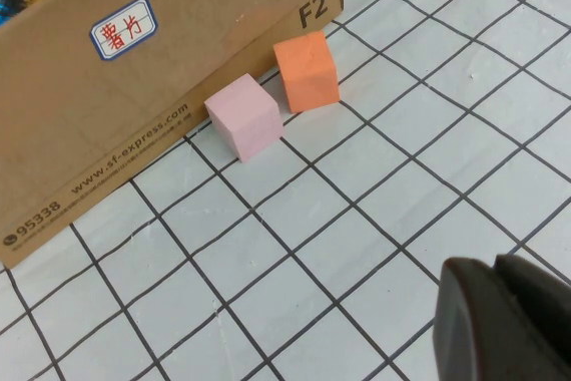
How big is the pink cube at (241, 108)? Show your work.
Real size ~ 4.8 cm
Edge pixels: (226, 86), (267, 146)
Size in pixels = sqrt((267 - 226)**2 + (146 - 86)**2) = 73 px
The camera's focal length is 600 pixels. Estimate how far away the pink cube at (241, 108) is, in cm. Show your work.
Depth = focal length * real size / size in pixels = 600 * 4.8 / 73 = 39.5 cm
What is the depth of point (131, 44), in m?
0.346
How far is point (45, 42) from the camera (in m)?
0.311
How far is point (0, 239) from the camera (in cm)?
37.0
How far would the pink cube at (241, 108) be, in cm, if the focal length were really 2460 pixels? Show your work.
Depth = focal length * real size / size in pixels = 2460 * 4.8 / 73 = 161.8 cm
